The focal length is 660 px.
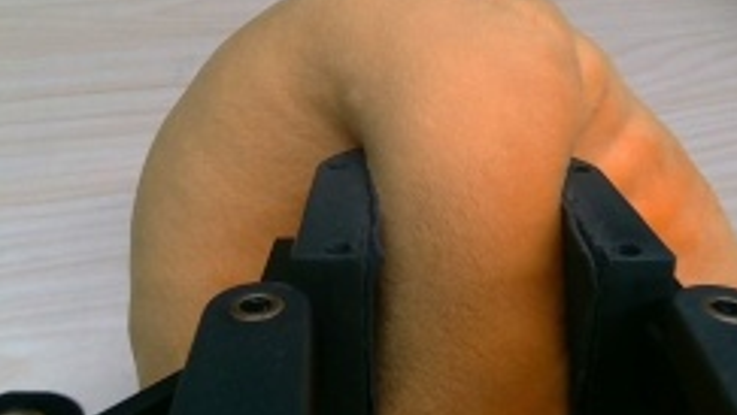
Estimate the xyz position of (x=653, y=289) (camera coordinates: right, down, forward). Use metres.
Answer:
(0.033, 0.009, 0.075)

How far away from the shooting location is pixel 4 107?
0.261m

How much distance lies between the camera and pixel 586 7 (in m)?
0.359

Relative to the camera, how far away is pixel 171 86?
27.8cm

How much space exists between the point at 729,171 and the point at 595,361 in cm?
25.7

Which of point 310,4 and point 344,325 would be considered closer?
point 344,325

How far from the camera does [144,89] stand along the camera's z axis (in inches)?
10.85

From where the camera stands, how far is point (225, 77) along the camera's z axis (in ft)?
0.397

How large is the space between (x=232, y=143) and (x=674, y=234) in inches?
3.32

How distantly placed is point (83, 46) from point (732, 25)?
0.348 metres

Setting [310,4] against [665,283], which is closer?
[665,283]

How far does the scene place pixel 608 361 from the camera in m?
0.079

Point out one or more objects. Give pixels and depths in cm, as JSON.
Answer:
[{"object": "orange cloth", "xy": [423, 128], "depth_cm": 8.9}]

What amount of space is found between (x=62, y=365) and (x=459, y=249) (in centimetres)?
16.3

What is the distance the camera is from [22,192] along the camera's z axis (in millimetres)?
239

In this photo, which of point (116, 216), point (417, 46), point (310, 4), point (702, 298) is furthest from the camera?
point (116, 216)

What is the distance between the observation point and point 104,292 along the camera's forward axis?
220 mm

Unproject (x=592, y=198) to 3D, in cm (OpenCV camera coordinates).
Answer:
(3.1, -0.1, 9.1)
